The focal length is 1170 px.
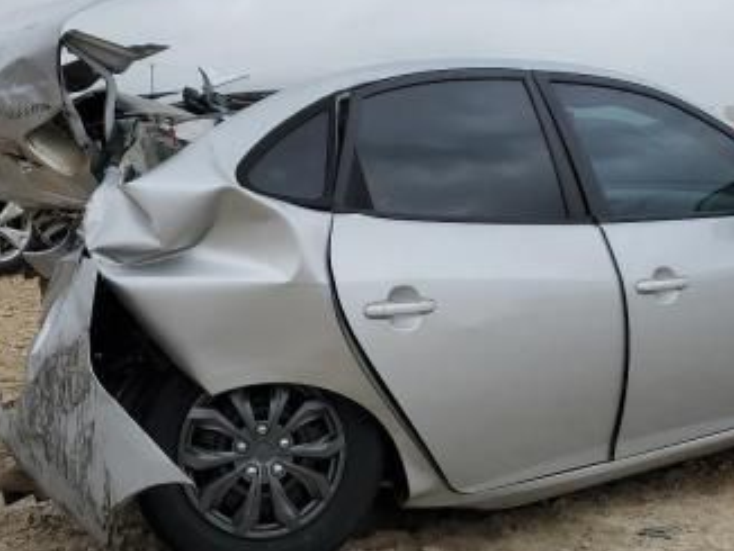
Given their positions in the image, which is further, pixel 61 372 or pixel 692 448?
pixel 692 448

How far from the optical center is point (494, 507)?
138 inches

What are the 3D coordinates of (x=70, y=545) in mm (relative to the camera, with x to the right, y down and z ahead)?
(-895, 816, 3503)

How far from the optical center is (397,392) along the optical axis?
3.18 metres

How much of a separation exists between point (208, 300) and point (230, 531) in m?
0.65

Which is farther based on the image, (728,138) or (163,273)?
(728,138)

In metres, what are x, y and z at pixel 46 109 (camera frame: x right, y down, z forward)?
(-0.92, -0.48, 3.40)

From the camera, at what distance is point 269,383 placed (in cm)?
309

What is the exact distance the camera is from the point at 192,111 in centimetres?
373

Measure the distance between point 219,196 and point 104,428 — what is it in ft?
2.21

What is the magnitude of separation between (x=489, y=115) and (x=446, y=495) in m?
1.16

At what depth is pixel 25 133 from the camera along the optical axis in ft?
11.4

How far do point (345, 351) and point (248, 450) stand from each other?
0.37 m

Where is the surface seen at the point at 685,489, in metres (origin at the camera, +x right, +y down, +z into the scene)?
(1.13, 0.76, 4.13)

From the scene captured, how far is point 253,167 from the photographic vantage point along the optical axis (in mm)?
3220

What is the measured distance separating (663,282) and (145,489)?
1.71 metres

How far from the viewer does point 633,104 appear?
3941 millimetres

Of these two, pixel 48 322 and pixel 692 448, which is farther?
pixel 692 448

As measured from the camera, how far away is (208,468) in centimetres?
312

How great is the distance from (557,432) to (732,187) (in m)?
1.17

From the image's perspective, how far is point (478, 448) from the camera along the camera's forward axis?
3.36 metres
